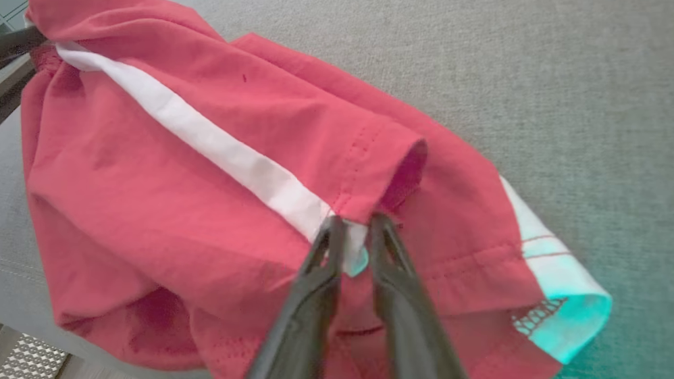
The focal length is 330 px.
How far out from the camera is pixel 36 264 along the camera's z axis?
8.89 inches

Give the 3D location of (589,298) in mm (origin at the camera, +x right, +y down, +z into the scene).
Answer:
(71, 31, 88)

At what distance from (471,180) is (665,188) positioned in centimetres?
6.3

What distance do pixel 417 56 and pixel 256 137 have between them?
0.301 feet

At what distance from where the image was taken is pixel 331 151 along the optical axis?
0.114 meters

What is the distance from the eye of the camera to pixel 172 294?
14.3 centimetres

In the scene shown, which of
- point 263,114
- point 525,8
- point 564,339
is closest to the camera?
point 564,339

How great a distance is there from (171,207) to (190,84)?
2.33 inches

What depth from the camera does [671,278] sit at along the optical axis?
0.092 metres

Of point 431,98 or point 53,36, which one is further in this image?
point 53,36

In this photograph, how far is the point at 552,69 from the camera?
133mm

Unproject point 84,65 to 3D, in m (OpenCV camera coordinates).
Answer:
(-0.139, -0.068, 0.186)

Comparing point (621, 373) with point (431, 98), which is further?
point (431, 98)

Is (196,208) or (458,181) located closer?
(458,181)

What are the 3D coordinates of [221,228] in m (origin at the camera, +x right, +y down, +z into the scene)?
(-0.041, 0.014, 0.121)

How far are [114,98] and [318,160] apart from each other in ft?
0.394

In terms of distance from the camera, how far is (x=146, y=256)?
120mm

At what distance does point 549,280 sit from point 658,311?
0.038 meters

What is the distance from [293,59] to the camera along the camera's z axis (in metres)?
0.154

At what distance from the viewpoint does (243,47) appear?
0.542ft

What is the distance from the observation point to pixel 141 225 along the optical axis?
0.421 ft

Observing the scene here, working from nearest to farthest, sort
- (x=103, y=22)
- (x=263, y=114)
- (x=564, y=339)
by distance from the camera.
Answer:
(x=564, y=339), (x=263, y=114), (x=103, y=22)

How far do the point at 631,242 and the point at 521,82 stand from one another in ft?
0.241
